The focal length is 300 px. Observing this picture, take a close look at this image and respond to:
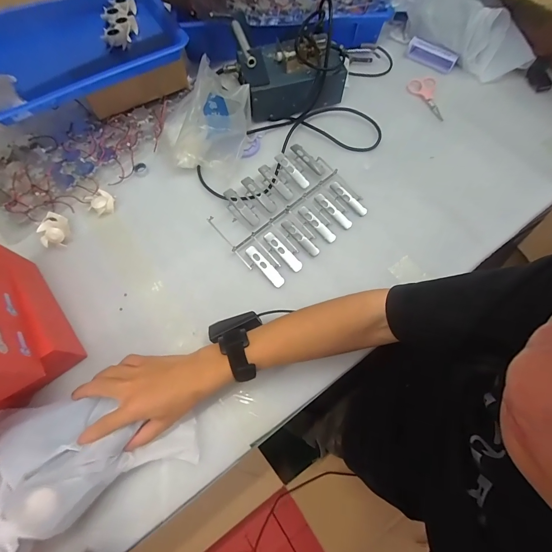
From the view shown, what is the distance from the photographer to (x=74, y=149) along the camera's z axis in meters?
0.526

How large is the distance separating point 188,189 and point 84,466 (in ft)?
1.337

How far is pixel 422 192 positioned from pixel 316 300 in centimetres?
28.3

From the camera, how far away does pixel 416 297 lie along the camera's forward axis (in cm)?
33.0

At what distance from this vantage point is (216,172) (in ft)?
1.678

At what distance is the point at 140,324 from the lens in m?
0.442

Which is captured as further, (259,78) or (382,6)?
(382,6)

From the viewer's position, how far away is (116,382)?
0.361 metres

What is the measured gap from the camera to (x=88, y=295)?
464 millimetres

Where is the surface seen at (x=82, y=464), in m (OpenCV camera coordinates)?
(-0.211, 0.206, 0.331)

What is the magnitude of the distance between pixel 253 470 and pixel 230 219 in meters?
0.524

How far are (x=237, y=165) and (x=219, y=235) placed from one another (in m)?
0.130

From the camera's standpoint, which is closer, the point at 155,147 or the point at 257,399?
the point at 257,399

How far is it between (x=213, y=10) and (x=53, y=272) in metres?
0.510

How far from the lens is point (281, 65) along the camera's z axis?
541mm

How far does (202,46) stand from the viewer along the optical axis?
2.040 feet

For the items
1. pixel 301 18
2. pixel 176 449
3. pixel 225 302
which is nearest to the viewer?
pixel 176 449

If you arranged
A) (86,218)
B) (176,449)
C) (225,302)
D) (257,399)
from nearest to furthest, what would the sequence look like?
(176,449), (257,399), (225,302), (86,218)

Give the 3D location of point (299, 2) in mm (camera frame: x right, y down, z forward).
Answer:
(43, -505, 558)

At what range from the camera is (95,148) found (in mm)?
540

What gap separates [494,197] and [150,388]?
2.050 ft

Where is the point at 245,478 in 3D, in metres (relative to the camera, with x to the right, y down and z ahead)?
(-0.063, 0.423, 0.633)
